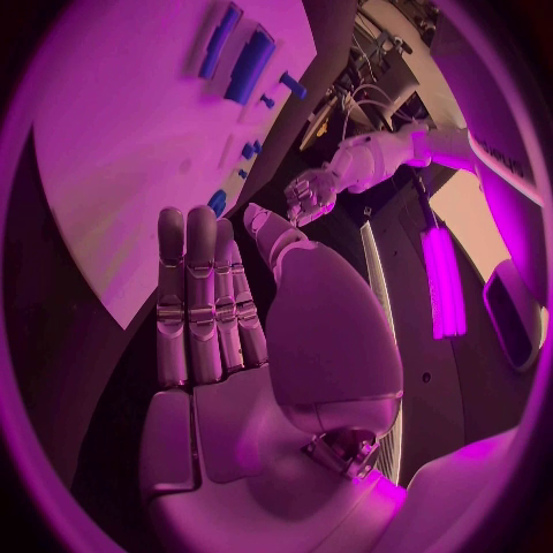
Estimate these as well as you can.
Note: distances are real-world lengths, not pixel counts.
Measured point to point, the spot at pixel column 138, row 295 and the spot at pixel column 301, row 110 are 565 mm apart.
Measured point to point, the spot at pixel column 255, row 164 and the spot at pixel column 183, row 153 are 280 mm apart.
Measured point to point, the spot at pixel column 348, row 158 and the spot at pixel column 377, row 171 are 94 mm apart.
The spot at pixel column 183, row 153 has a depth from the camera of 127 mm.
